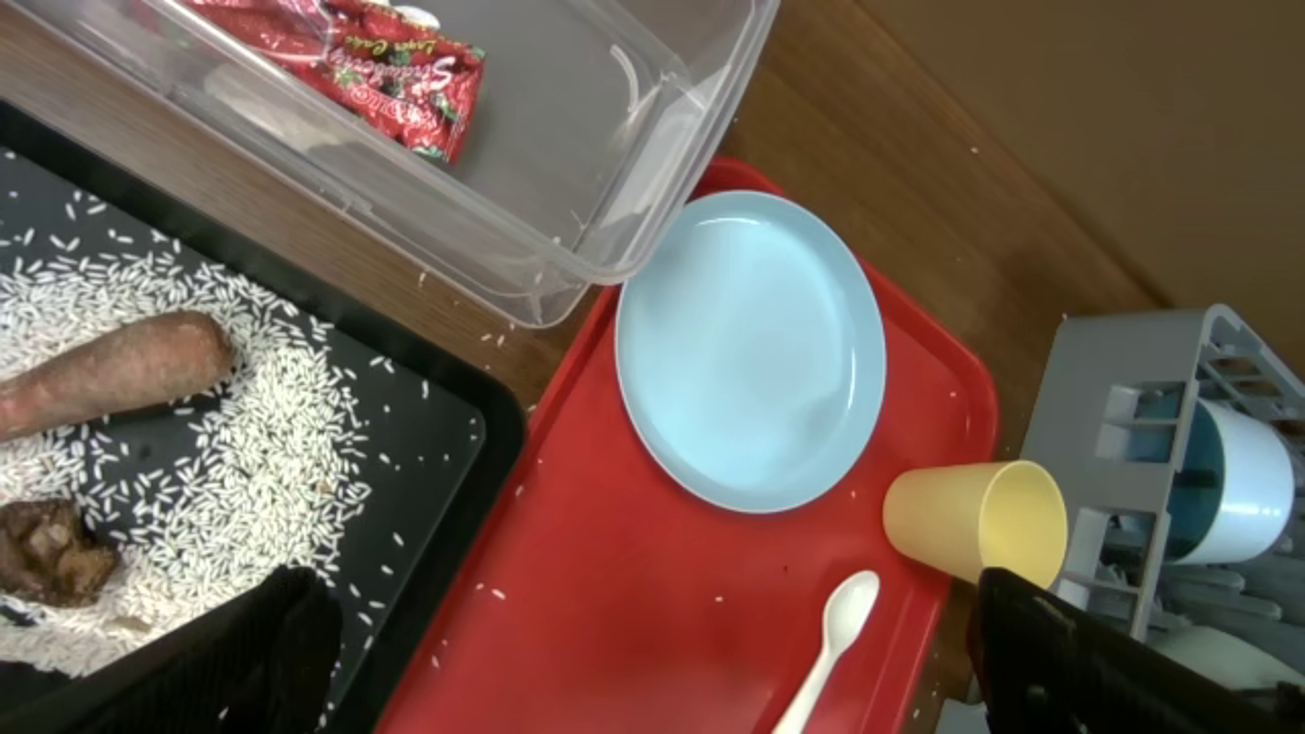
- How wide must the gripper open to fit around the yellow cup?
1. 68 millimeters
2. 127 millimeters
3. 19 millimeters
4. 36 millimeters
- 1. 68 millimeters
